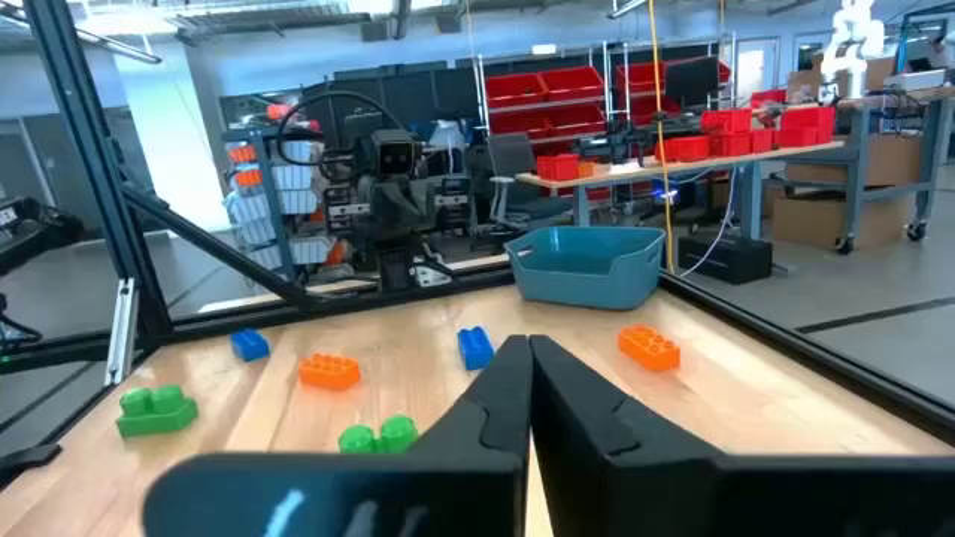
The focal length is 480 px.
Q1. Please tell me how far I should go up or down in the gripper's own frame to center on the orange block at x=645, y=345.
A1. It's 7.3 in down.

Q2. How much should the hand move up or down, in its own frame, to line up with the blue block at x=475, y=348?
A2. It's 8.0 in down in the gripper's frame.

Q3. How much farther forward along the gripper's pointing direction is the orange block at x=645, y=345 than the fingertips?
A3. Roughly 13.1 in ahead of the tips.

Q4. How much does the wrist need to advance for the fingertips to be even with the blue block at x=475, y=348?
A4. 14.2 in ahead.

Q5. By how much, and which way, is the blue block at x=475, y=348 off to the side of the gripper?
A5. Best guess: 0.6 in left.

